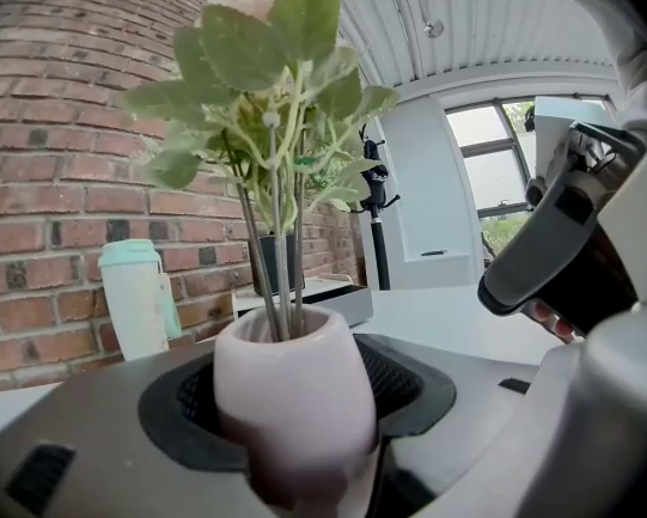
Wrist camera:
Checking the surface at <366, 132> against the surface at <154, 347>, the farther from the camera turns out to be the surface at <366, 132>.
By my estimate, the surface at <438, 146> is 1936mm from the camera.
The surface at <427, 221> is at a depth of 2057mm.
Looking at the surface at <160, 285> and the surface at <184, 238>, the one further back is the surface at <184, 238>.
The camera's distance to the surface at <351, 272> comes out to 1124mm.
